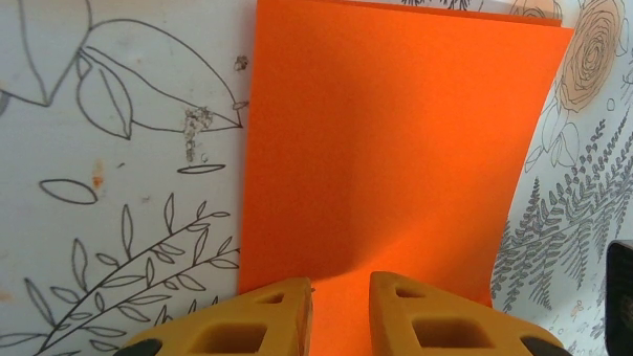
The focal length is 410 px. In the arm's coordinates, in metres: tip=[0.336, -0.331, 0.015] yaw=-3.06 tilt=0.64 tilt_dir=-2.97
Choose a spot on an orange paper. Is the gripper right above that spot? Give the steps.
Orange paper: at (394, 113)
Spot straight below the gripper: (330, 285)
Error right in the picture ≈ 0.016 m
Error up in the picture ≈ 0.040 m
Picture right, in the arm's axes = (cos(yaw), sin(yaw)) = (cos(-3.06), sin(-3.06)) = (-0.997, -0.082)
Picture up, in the arm's axes = (-sin(yaw), cos(yaw)) = (0.082, -0.997)
Move = error right * picture right + error up * picture up = 0.016 * (-0.997, -0.082) + 0.040 * (0.082, -0.997) = (-0.013, -0.041) m
Target = tip + move = (0.336, -0.331) + (-0.013, -0.041) = (0.323, -0.372) m
Distance to move = sqrt((-0.013)^2 + (-0.041)^2) = 0.043 m
Lined up (within 0.02 m)? 0.043 >= 0.02, so no
